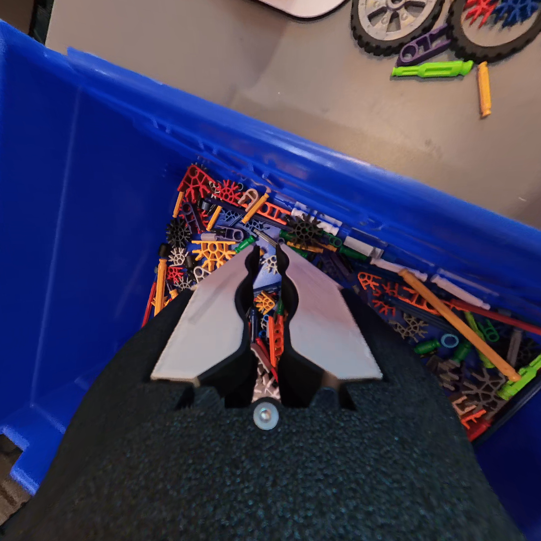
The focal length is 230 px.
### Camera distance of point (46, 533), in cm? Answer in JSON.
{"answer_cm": 3.7}

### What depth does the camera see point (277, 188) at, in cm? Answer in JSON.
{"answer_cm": 11.1}

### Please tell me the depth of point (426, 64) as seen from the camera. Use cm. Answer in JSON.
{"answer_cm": 12.2}

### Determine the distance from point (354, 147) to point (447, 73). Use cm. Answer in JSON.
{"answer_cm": 5.4}

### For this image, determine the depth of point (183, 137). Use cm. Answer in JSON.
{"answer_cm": 9.9}

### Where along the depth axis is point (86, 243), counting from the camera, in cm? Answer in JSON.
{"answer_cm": 13.5}

